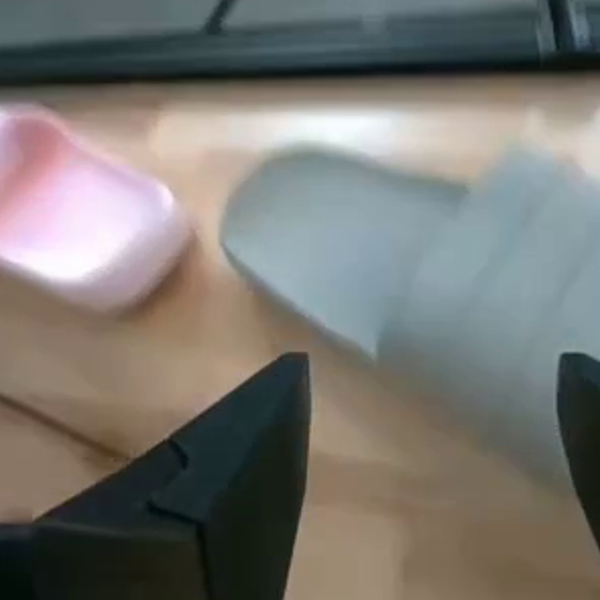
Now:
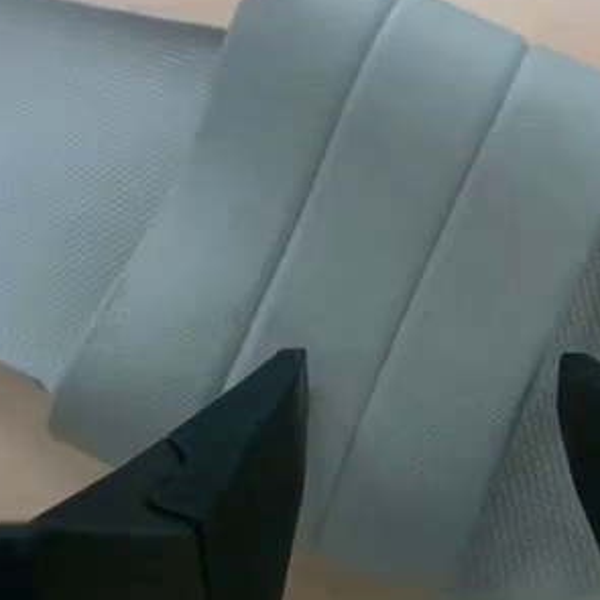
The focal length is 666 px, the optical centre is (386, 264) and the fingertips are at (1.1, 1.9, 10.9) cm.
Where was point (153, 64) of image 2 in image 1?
[432, 202]
